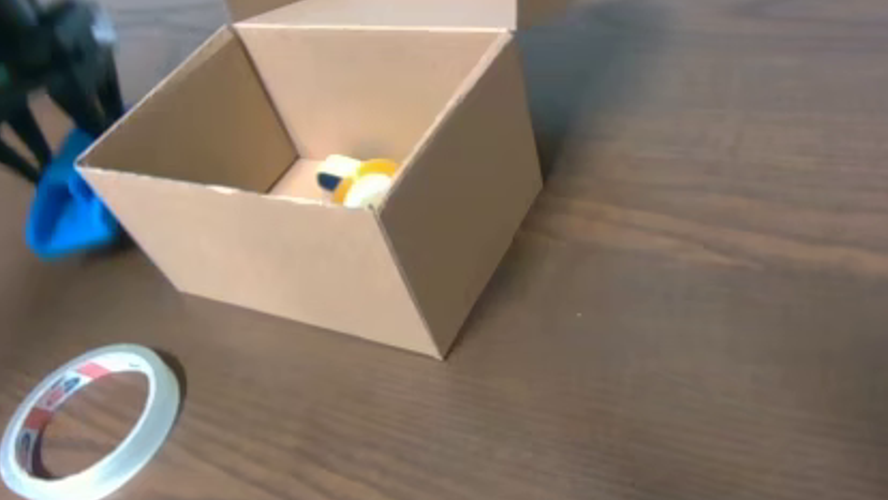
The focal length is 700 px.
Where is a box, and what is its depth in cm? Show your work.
Location: (361, 65)
Endpoints: (179, 68), (536, 161)
Size in pixels = sqrt((536 - 179)**2 + (161 - 68)**2) = 369 px
True size ~ 21.1 cm
Depth = focal length * true size / size in pixels = 700 * 21.1 / 369 = 40.0 cm
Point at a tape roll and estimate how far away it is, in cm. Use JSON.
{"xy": [71, 492], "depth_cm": 34.2}
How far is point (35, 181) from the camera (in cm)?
45.5
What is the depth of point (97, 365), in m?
0.39
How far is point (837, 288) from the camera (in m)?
0.32
